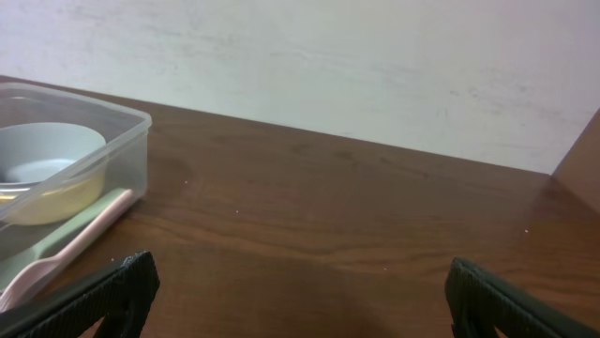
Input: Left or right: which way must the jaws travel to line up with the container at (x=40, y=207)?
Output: I'm going with left.
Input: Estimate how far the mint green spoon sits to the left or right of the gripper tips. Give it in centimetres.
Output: Something like 21.9 cm to the left.
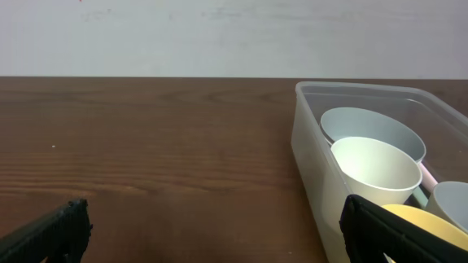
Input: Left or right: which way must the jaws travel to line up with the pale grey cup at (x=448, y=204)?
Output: I'm going with right.
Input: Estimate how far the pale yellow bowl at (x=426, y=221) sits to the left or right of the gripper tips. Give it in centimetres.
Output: Something like 16.1 cm to the right.
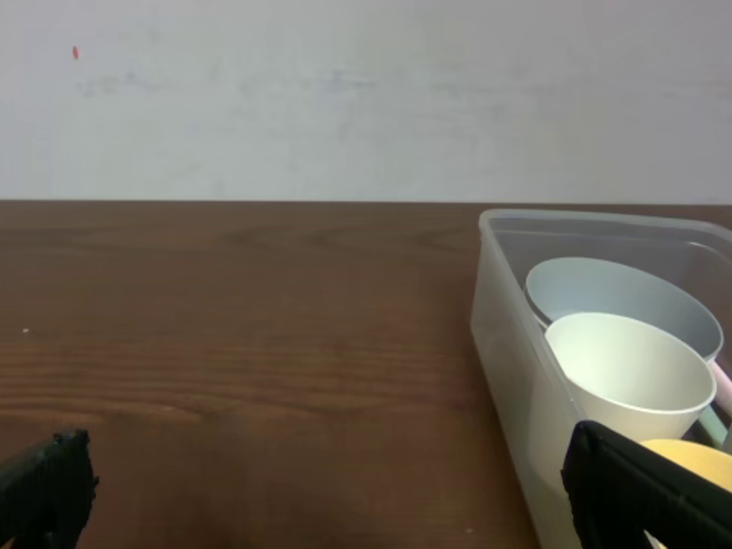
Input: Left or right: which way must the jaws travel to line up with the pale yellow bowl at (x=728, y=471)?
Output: I'm going with right.
